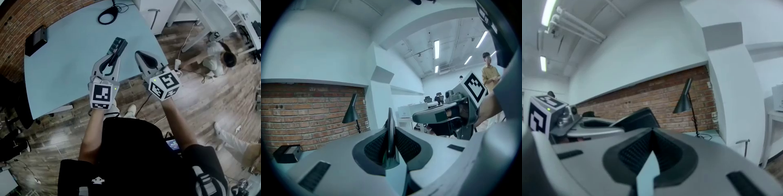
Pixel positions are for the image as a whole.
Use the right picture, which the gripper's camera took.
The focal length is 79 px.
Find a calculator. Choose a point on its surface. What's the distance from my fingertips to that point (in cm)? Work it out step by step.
Where the fingertips would meet: pixel (649, 127), depth: about 10.7 cm
Calculator: pixel (637, 119), depth: about 15.2 cm
Ahead = object depth - fingertip depth = 15.2 - 10.7 = 4.5 cm
Right of the fingertips: about -2.9 cm
Down from the fingertips: about 0.6 cm
Total distance = sqrt(ahead^2 + right^2 + down^2) = sqrt(4.5^2 + (-2.9)^2 + 0.6^2) = 5.4 cm
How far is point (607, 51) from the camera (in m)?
1.277
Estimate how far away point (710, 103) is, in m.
0.673
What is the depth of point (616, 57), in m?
1.112
